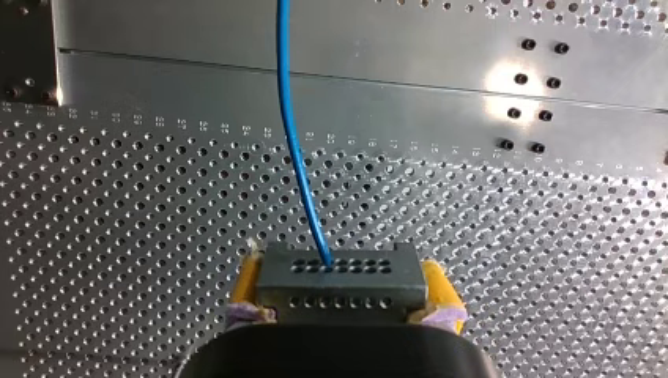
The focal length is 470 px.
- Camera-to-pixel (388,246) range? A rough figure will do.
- By my estimate, pixel (388,246) is 48 centimeters from the camera.
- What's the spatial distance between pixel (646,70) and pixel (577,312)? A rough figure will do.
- A straight line from pixel (646,70) to pixel (577,312) would be 25 centimeters long.
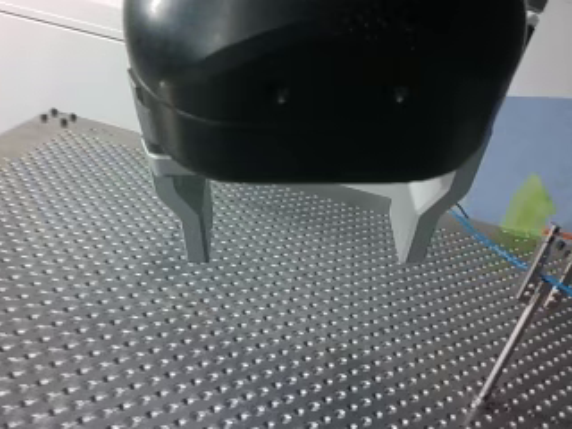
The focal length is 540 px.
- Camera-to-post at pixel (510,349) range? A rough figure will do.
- By my estimate, the post at pixel (510,349) is 43 centimeters from the camera.
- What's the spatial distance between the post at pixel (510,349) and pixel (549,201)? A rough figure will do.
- A straight line from the post at pixel (510,349) to pixel (549,201) would be 45 centimeters long.
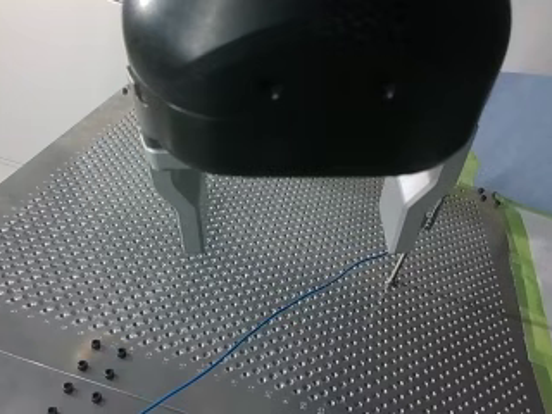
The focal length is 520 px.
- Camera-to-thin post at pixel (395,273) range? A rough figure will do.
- By my estimate, the thin post at pixel (395,273) is 78 centimeters from the camera.
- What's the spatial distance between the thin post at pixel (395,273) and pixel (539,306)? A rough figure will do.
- A straight line from the thin post at pixel (395,273) to pixel (539,306) would be 24 centimeters long.
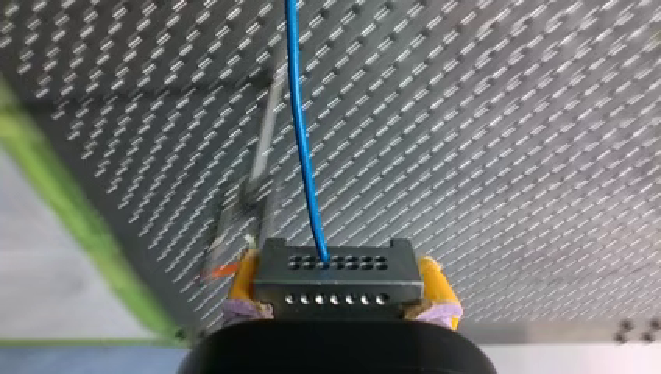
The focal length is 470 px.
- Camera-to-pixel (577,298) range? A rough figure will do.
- By my estimate, pixel (577,298) is 49 centimeters from the camera.
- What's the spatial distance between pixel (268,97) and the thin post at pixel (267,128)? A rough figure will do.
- A straight line from pixel (268,97) to the thin post at pixel (267,128) would be 3 centimeters long.
